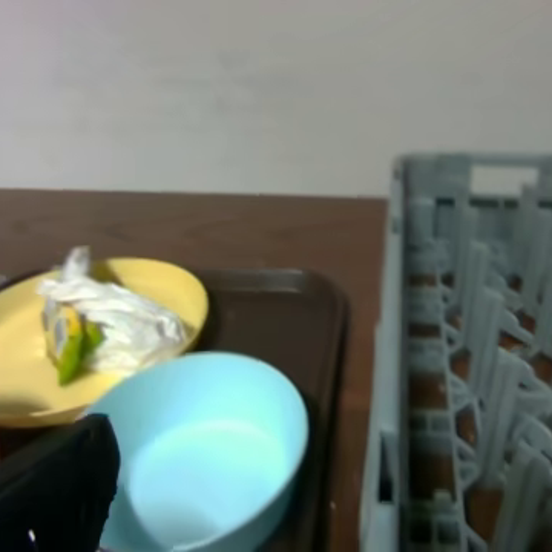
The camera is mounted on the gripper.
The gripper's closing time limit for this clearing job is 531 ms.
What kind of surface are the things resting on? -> A dark brown wood-look tabletop
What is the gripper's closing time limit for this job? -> The gripper's closing time limit is 531 ms.
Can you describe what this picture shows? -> A light blue bowl and a yellow dish holding crumpled white waste sit at a dark tray on a brown table, with a grey plastic dish rack to the right and a pale wall behind.
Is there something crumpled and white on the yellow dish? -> Yes, a crumpled white item is lying on the yellow dish.
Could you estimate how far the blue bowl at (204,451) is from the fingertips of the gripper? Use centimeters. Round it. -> around 22cm
